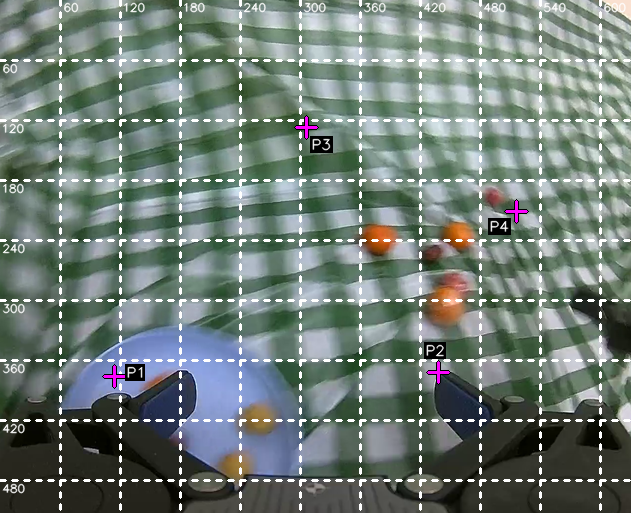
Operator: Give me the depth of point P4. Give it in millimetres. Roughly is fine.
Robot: 503
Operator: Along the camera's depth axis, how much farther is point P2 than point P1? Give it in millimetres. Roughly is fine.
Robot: 50
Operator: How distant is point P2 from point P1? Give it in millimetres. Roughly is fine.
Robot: 295
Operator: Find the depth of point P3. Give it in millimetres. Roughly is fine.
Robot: 437
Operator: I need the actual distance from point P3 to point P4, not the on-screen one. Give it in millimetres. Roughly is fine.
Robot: 337
